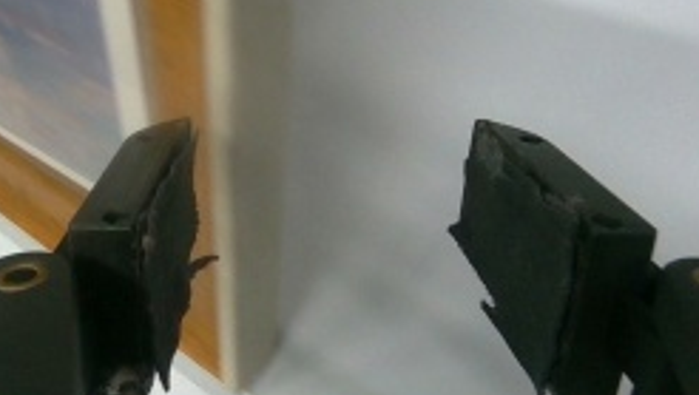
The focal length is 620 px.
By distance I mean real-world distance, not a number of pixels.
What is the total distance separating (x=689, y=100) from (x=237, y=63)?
17.2cm

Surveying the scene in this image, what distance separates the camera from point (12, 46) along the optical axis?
0.505ft

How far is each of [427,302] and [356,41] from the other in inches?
4.14

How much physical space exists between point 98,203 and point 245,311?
92 mm

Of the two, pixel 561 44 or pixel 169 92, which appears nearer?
pixel 169 92

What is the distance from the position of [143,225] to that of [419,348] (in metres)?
0.129

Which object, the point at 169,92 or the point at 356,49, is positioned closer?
the point at 169,92

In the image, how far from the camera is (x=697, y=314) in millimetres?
69

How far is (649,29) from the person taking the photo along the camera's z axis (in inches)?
8.80

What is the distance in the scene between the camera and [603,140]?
0.207 metres

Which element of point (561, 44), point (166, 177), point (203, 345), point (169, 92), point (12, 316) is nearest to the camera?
point (12, 316)

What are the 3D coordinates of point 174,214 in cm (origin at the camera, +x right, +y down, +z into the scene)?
(-2.4, 0.2, 8.3)

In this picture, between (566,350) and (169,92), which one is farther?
(169,92)

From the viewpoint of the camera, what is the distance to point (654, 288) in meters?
0.077

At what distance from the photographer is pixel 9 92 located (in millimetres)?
168

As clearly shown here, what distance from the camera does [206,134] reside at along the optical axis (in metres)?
0.104

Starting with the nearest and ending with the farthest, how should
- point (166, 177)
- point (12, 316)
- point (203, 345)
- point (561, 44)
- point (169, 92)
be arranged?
point (12, 316) < point (166, 177) < point (169, 92) < point (203, 345) < point (561, 44)

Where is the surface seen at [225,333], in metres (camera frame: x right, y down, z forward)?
(-0.032, 0.035, 0.162)

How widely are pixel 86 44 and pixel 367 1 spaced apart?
0.144 metres

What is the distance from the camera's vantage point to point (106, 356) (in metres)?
0.073

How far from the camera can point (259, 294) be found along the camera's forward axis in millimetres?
162

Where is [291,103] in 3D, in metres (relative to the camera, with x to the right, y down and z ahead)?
(-0.022, -0.035, 0.229)
